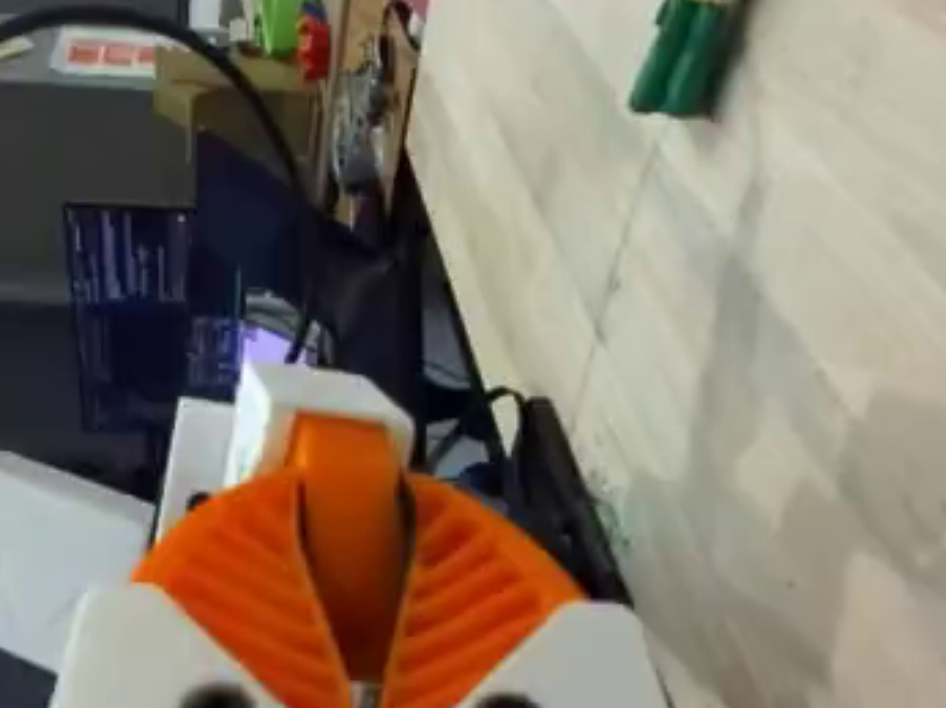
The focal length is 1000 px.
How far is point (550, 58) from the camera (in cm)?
52.6
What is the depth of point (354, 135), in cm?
146.3
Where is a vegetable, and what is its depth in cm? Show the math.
Pixel: (690, 25)
Edges: (654, 22), (732, 50)
Size in the image = √((732 - 654)² + (50 - 22)²) = 83 px
True size ≈ 2.9 cm
Depth = focal length × true size / size in the image = 1000 × 2.9 / 83 = 34.9 cm
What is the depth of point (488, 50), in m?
0.633
